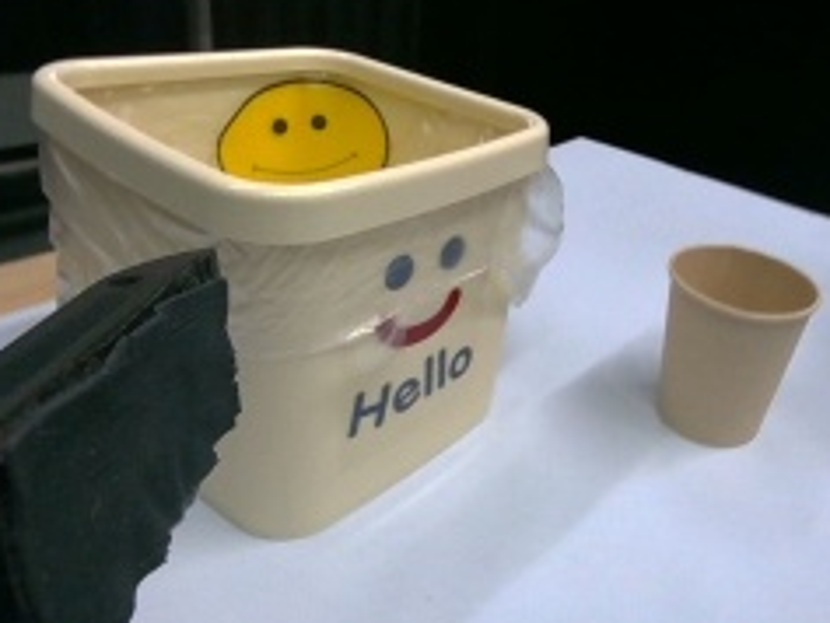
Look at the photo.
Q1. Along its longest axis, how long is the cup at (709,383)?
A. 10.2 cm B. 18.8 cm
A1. A. 10.2 cm

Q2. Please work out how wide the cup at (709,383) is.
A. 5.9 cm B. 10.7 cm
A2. A. 5.9 cm

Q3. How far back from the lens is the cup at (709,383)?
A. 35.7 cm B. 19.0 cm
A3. A. 35.7 cm

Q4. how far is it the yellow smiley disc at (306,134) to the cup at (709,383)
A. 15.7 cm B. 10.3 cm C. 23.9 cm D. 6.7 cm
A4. C. 23.9 cm

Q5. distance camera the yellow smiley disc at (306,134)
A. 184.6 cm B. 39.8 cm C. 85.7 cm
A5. B. 39.8 cm

